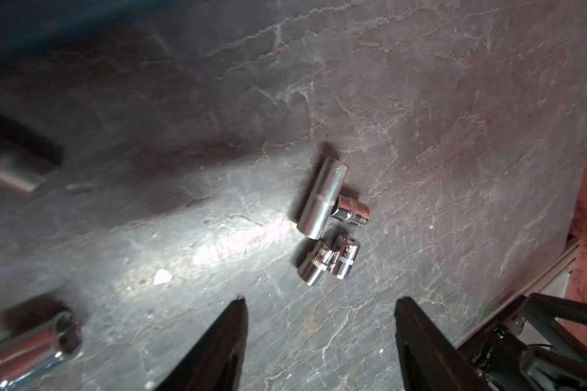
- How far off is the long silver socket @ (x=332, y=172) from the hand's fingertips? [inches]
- About 3.0 in
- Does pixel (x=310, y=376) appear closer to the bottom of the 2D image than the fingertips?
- Yes
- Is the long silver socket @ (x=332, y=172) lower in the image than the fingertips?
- No
